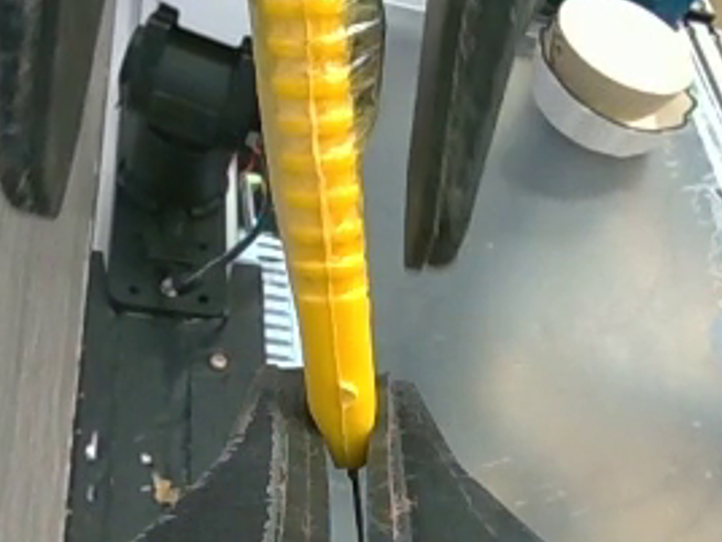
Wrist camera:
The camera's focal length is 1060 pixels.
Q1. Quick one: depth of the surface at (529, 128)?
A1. Close to 85.1 centimetres.

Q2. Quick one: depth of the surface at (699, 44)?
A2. Close to 103.6 centimetres.

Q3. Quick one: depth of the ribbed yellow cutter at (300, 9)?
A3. Close to 9.9 centimetres.

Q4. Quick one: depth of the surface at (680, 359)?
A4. Close to 74.1 centimetres.

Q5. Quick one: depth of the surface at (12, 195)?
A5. Close to 11.7 centimetres.

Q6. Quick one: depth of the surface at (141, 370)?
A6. Close to 59.0 centimetres.

